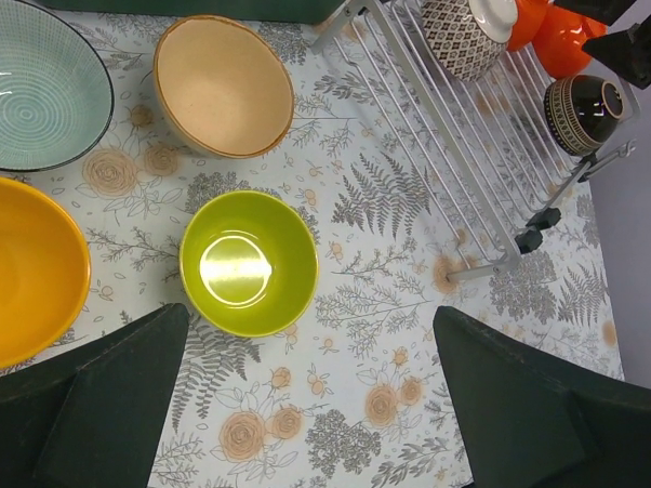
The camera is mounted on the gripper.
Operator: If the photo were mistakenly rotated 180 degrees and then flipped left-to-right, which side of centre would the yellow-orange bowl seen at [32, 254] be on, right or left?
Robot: Left.
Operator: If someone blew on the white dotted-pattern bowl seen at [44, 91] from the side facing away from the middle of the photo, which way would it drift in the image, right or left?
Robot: Right.
